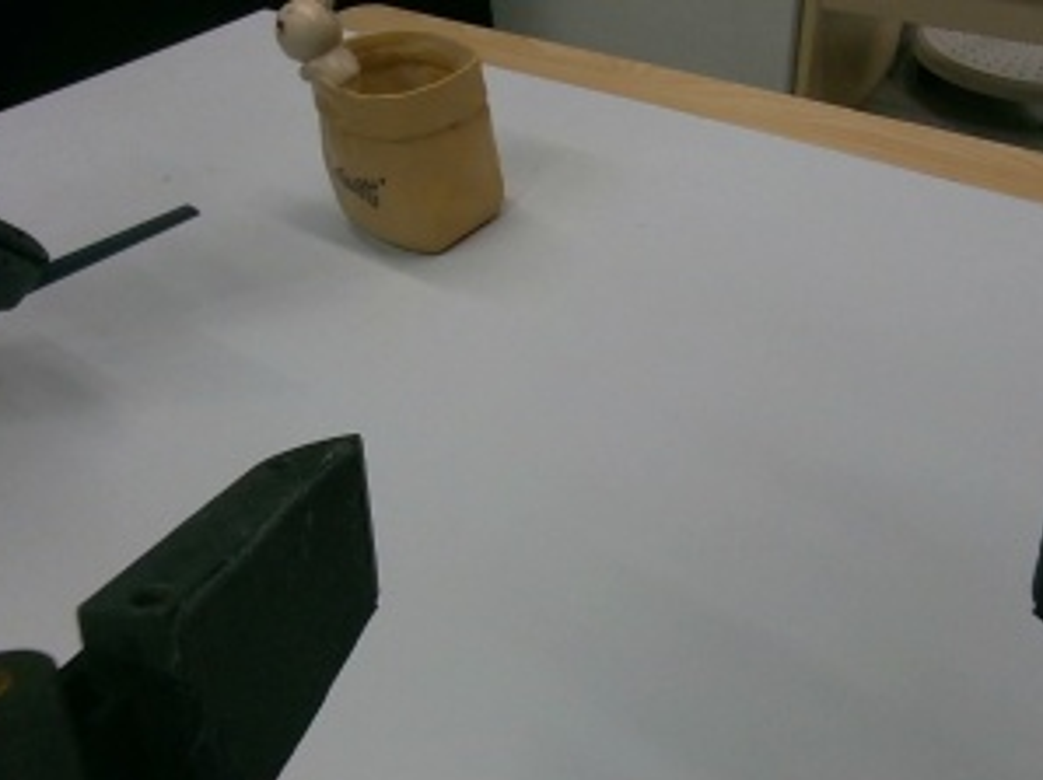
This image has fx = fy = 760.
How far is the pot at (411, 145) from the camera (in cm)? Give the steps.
True size: about 7.5 cm
Opposite edges: (327, 157), (492, 125)
Size in the image = sqrt((492 - 327)^2 + (157 - 125)^2) = 168 px
Depth = focal length * true size / size in the image = 760 * 7.5 / 168 = 33.9 cm
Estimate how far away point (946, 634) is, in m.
0.216
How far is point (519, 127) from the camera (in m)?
0.447
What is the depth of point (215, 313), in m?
0.336
